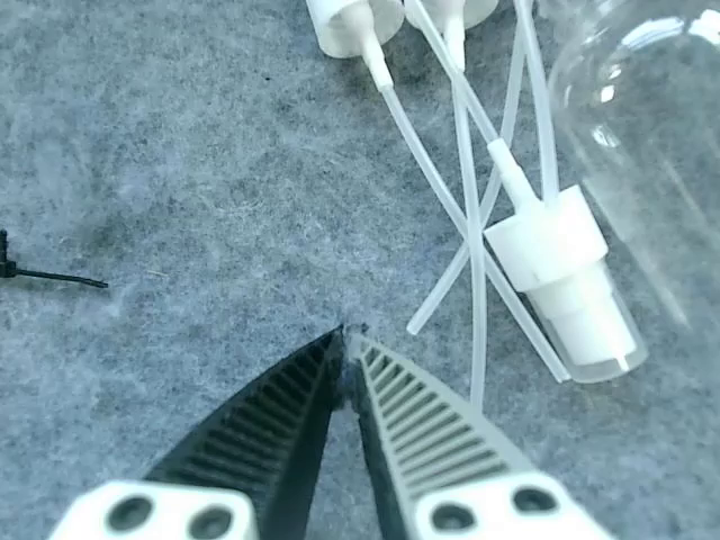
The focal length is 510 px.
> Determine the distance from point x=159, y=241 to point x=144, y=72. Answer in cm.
4.9 cm
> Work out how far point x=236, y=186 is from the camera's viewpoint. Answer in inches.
5.5 in
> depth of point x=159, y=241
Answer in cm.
14.3 cm
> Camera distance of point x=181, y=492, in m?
0.075 m
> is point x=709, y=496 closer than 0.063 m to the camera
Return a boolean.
False
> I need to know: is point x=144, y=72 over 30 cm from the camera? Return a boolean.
False
